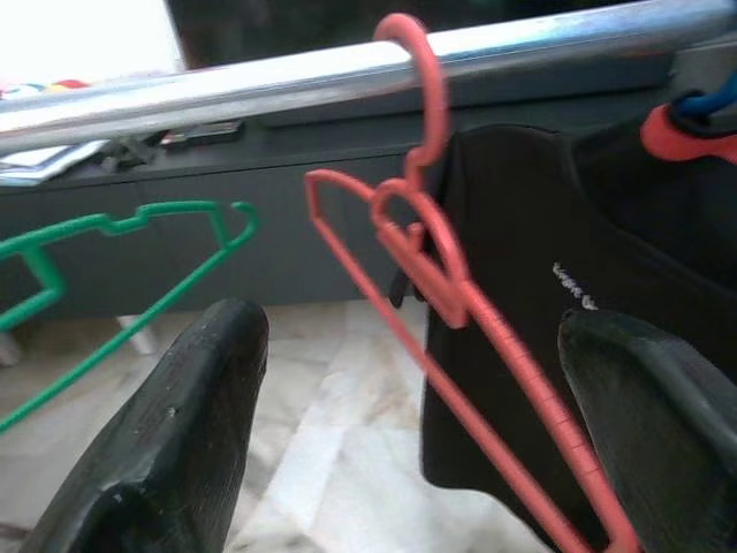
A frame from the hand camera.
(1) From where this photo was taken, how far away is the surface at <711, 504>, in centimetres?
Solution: Estimated at 6 centimetres.
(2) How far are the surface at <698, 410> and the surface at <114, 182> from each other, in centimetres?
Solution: Close to 94 centimetres.
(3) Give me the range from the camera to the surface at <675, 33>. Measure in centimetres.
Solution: The camera is 17 centimetres from the surface at <675, 33>.
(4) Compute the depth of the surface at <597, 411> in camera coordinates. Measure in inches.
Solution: The depth is 3 inches.
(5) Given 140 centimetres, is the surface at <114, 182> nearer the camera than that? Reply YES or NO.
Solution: YES
